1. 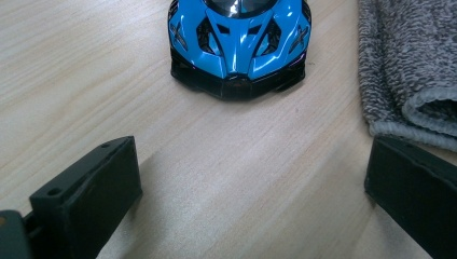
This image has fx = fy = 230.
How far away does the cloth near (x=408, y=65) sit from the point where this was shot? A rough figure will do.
Estimated at 10 cm.
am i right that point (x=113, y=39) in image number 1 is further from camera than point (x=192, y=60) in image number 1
Yes.
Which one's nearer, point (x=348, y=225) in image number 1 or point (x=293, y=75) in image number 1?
The closer one is point (x=348, y=225) in image number 1.
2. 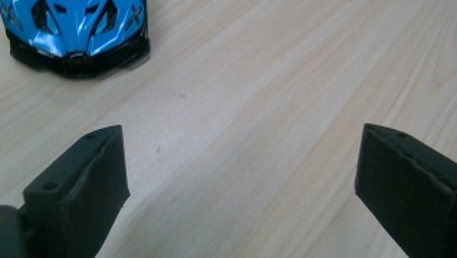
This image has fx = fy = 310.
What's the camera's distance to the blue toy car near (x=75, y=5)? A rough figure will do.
It's about 14 cm away.
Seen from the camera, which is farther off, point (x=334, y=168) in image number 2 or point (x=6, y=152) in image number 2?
Point (x=334, y=168) in image number 2 is further.
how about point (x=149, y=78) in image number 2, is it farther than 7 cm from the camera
Yes.
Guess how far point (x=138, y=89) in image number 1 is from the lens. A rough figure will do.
The depth is 12 cm.
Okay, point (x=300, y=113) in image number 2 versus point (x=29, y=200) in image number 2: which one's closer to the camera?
Point (x=29, y=200) in image number 2 is closer.
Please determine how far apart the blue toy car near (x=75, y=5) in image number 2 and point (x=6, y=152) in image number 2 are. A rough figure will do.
The distance is about 7 cm.
